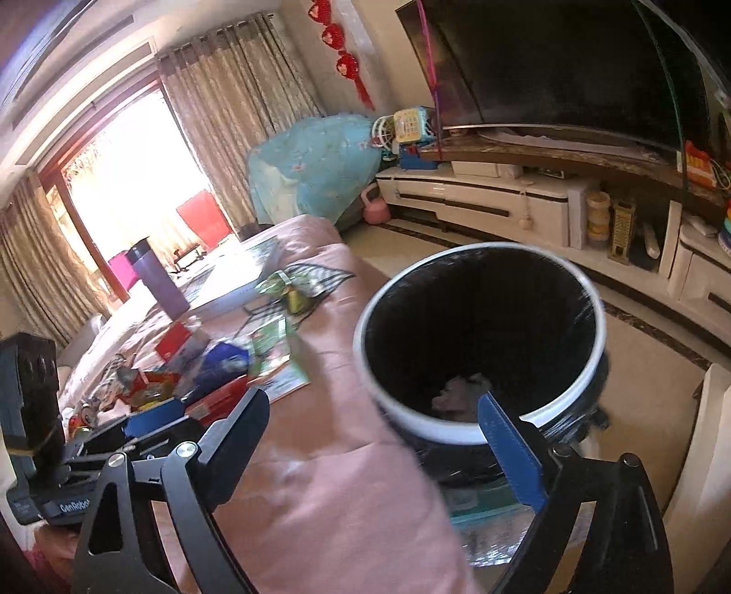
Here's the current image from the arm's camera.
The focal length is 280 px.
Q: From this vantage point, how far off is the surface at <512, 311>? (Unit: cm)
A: 26.0
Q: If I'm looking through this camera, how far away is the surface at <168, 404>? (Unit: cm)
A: 14.9
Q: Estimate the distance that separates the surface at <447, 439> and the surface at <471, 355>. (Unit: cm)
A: 16.6
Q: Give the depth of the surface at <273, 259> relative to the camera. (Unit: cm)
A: 46.1
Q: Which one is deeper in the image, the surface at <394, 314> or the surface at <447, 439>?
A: surface at <394, 314>
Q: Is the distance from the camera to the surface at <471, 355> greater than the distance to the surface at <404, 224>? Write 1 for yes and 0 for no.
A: 0
